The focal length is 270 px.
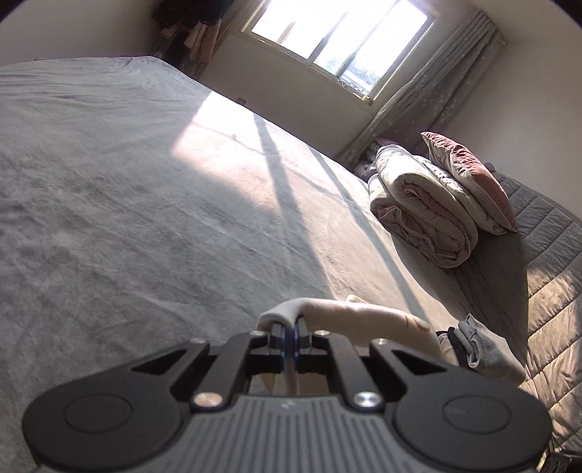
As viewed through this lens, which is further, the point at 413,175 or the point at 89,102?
the point at 413,175

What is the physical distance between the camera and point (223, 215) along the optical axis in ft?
1.479

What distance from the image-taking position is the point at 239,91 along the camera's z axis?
84.82 inches

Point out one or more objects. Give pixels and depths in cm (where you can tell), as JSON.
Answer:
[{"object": "rolled quilt", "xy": [426, 211], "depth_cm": 98.9}, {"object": "cream cloth", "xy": [349, 315]}, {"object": "dark red pillow", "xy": [473, 175], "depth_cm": 86.4}]

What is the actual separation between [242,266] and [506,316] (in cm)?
101.8

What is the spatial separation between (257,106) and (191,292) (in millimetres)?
2405

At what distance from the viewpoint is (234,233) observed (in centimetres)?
42.8

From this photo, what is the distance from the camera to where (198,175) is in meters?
0.498

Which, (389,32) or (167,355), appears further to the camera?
(389,32)

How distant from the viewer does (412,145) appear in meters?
2.199

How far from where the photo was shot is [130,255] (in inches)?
10.84

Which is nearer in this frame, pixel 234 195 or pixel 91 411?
pixel 91 411

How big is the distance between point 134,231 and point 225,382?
0.993ft

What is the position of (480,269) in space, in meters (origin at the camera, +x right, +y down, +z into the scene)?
(0.880, 0.059, 1.010)

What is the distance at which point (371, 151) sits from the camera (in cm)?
211.0

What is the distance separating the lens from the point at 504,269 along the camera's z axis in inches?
35.35

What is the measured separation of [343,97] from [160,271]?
8.043 ft

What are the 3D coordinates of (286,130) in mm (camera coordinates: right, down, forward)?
(-4, -1169, 2341)
